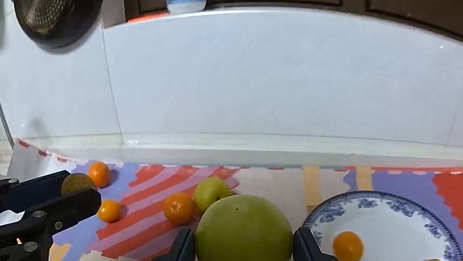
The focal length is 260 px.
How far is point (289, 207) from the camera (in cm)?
33.7
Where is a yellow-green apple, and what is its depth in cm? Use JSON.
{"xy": [210, 192], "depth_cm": 30.5}
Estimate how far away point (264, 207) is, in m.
0.112
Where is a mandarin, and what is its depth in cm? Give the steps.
Pixel: (179, 209)
Endpoints: (165, 217), (194, 202)
Size in pixels = sqrt((194 - 165)^2 + (217 - 202)^2) = 33 px
Real size ≈ 4.0 cm
Distance from the camera = focal length * real size / size in pixels = 260 * 4.0 / 33 = 31.5 cm
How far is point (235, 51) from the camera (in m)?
0.322
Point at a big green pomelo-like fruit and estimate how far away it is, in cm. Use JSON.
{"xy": [243, 248], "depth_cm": 10.2}
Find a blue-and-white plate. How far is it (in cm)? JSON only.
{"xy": [442, 244], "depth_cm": 24.0}
